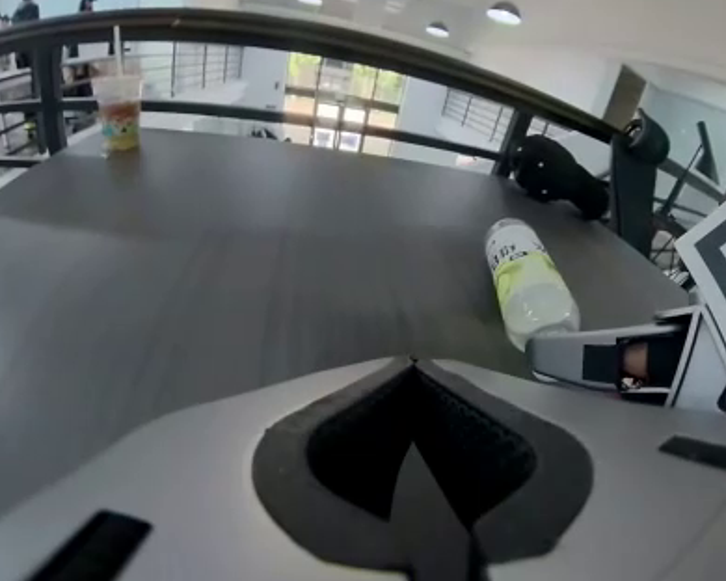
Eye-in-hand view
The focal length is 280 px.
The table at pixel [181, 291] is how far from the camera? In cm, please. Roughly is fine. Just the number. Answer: 22
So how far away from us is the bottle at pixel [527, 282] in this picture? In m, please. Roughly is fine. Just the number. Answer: 0.22
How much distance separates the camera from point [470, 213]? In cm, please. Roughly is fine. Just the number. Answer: 45
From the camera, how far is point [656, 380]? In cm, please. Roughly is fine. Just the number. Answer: 9
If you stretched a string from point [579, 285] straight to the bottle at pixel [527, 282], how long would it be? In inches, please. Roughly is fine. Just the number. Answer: 7
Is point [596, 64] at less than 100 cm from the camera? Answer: No.
